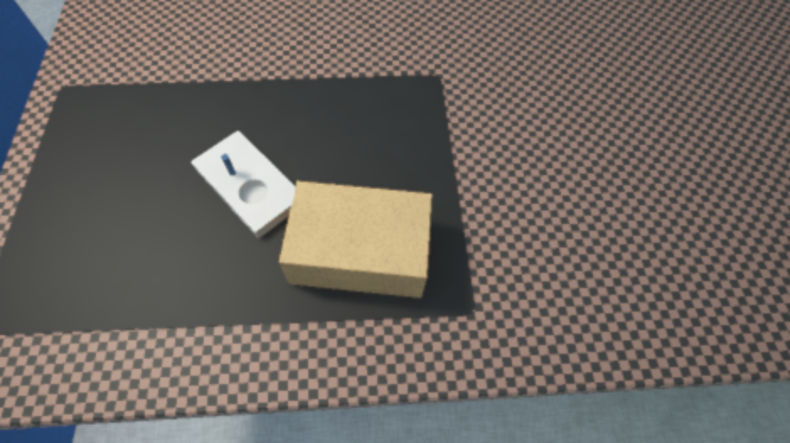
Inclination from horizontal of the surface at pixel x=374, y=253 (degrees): 0
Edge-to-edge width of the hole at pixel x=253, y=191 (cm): 3.1
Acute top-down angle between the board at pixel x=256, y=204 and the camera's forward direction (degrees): 49
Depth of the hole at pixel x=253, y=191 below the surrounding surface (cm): 1.3
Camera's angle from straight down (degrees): 28
